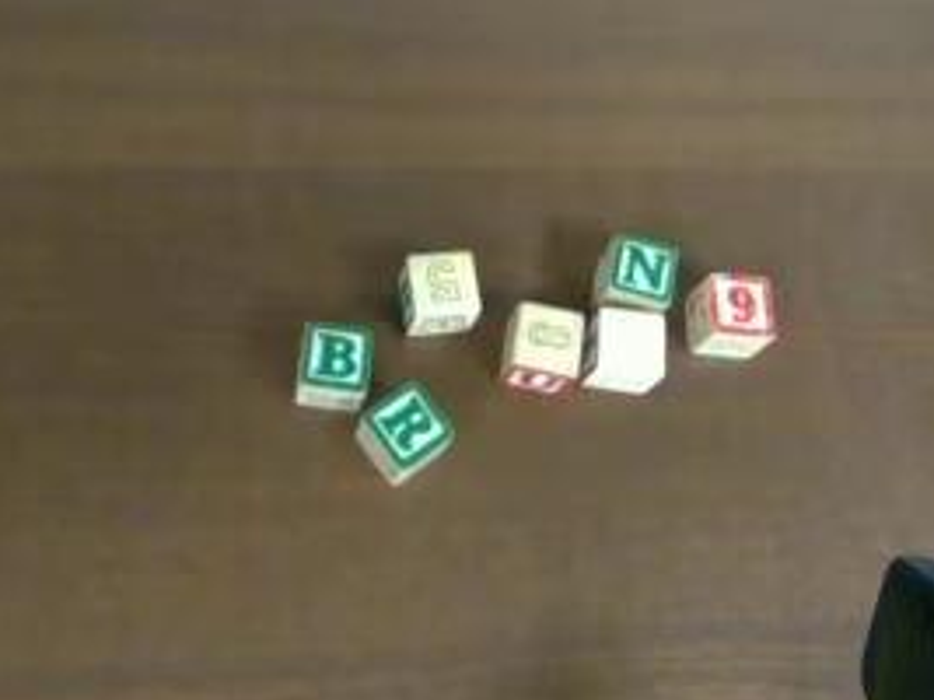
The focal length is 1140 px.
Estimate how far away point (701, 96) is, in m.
0.610
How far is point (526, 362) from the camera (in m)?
0.504
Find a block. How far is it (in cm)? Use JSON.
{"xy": [337, 344], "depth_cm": 50.0}
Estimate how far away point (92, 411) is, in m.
0.509
